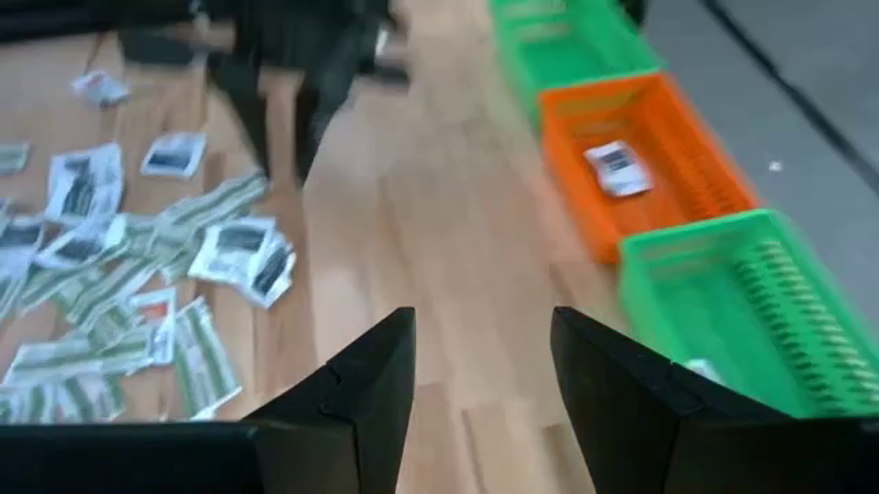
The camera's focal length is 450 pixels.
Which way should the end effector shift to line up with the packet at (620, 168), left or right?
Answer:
right
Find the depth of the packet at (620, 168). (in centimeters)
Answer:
roughly 38.2 cm
